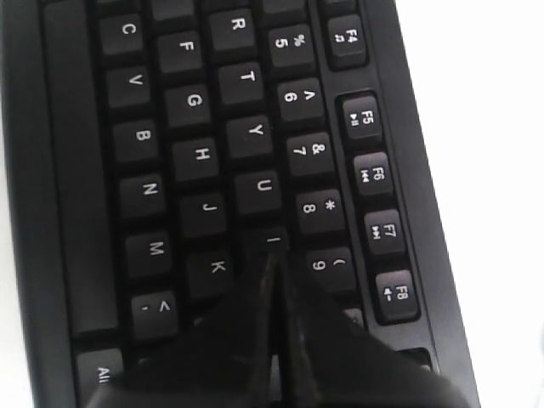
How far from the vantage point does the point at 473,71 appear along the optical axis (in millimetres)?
158

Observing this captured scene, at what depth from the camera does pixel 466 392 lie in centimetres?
13.0

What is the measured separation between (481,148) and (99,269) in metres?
0.140

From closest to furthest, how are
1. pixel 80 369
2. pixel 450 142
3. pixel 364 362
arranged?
pixel 364 362 < pixel 80 369 < pixel 450 142

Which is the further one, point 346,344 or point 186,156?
point 186,156

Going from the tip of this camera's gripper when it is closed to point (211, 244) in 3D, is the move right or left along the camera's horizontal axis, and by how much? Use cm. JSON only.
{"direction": "left", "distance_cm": 2.1}

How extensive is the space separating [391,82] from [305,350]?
10.4 cm

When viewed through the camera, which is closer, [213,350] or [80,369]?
[213,350]

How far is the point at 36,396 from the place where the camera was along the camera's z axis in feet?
0.454

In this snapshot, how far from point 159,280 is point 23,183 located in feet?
0.193

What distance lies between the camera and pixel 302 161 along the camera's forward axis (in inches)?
5.41

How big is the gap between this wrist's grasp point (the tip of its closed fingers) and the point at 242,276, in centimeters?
2.7

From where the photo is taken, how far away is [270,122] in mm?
141

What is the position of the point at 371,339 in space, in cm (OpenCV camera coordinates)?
(1.7, 2.6, 7.2)

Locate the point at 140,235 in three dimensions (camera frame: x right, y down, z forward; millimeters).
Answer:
(-43, 15, 137)

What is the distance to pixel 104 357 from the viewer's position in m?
0.134

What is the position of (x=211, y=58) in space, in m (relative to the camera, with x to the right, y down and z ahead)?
(-0.021, -0.045, 0.144)

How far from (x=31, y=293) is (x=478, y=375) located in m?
0.154

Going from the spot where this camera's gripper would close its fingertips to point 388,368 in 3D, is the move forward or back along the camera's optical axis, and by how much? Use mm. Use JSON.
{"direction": "back", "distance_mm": 60}

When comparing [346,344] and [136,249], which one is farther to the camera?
[136,249]

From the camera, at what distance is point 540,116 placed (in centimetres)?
15.6

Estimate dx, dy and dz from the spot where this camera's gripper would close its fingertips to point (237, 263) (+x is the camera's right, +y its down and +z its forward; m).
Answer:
(-0.012, -0.009, 0.015)

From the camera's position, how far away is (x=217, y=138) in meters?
0.141

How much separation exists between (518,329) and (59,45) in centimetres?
18.8

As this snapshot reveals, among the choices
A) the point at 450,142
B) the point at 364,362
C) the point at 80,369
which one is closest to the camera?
the point at 364,362

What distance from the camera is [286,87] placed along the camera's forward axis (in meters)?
0.141
